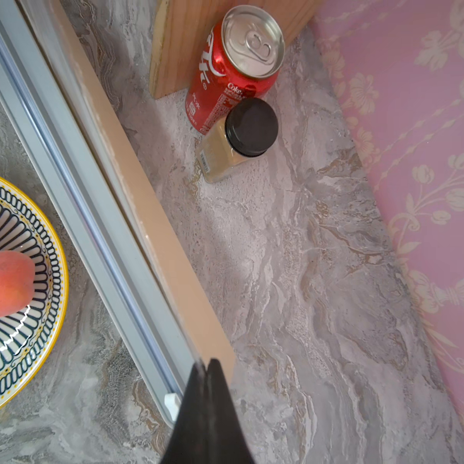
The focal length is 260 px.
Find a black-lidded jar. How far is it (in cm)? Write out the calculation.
Pixel: (239, 137)
Edge pixels: (218, 120), (251, 158)
Span in pixels = √((251 - 218)² + (158 - 120)²) = 50 px
Real span ≈ 4.3 cm
Distance = focal length · real span / span in pixels = 260 · 4.3 / 50 = 22.4 cm
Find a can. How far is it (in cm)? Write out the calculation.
Pixel: (239, 65)
Edge pixels: (200, 59), (271, 85)
Span in pixels = √((271 - 200)² + (85 - 59)²) = 76 px
Real span ≈ 6.2 cm
Distance = focal length · real span / span in pixels = 260 · 6.2 / 76 = 21.2 cm
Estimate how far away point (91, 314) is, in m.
0.265
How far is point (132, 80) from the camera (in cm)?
29.1
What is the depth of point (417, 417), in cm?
37.7
